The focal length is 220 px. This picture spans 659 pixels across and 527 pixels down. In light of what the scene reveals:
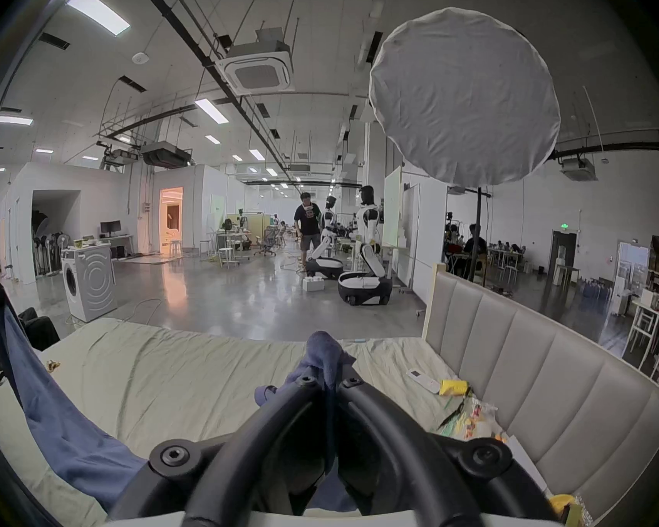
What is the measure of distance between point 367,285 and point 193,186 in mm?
6404

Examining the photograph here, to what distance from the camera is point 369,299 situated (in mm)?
2772

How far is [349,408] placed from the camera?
0.236ft

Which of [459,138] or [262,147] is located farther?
[262,147]

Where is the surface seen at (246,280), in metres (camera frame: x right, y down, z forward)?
(-1.556, 0.314, 3.893)

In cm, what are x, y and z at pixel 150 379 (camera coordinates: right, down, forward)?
(-65.2, 41.1, 53.9)

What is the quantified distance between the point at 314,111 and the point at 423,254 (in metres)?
5.75

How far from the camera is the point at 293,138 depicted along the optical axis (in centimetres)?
686.8

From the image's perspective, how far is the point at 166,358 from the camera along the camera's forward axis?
68.6cm

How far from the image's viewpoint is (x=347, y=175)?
22.681 ft

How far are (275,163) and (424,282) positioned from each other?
21.579 feet

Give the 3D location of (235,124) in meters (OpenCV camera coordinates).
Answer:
(-2.954, -4.431, 5.621)

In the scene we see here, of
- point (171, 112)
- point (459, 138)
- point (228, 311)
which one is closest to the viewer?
point (459, 138)

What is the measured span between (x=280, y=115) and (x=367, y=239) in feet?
19.32

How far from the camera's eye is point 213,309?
2.52 m

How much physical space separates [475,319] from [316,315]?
2031 mm

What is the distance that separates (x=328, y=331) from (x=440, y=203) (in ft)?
6.49

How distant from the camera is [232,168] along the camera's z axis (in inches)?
272.70

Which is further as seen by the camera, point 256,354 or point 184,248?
point 184,248

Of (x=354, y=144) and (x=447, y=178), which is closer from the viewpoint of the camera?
(x=447, y=178)

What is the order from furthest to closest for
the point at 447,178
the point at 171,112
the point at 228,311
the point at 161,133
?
the point at 161,133
the point at 171,112
the point at 228,311
the point at 447,178

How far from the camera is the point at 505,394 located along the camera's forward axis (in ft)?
1.37

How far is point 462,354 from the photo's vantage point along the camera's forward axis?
0.66 meters
